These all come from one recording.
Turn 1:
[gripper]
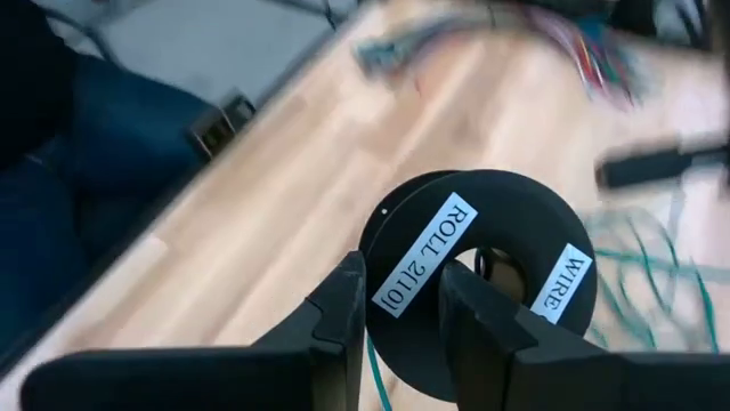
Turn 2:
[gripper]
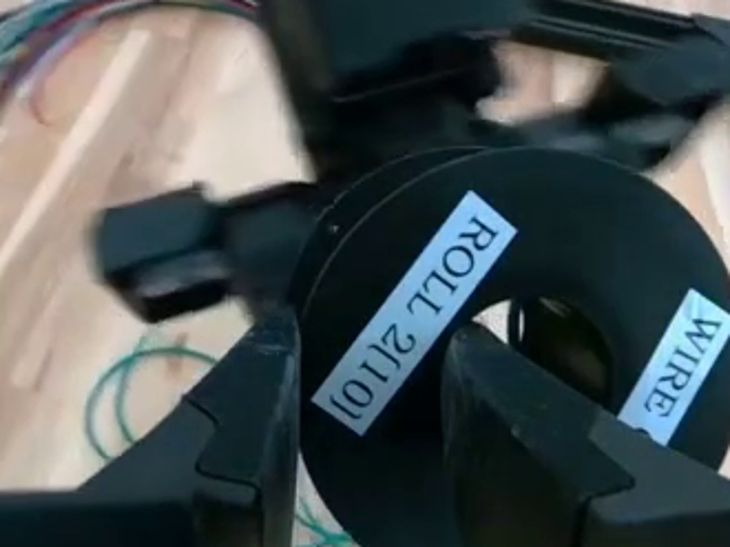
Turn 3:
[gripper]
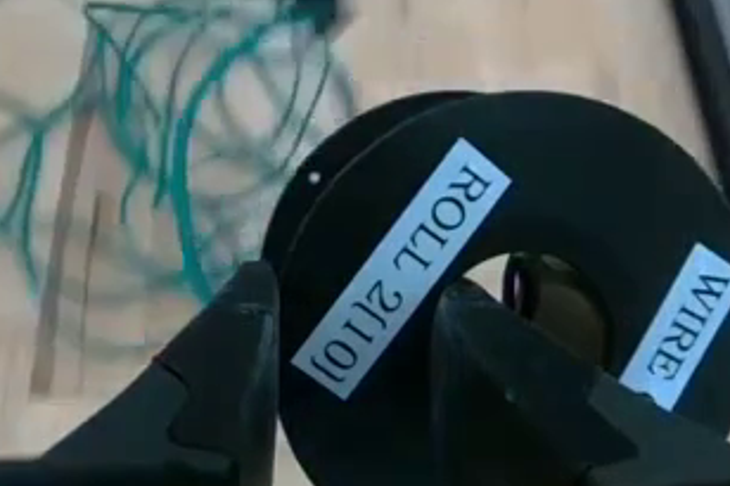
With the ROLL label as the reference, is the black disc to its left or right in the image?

Right.

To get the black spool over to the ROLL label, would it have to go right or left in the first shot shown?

Left.

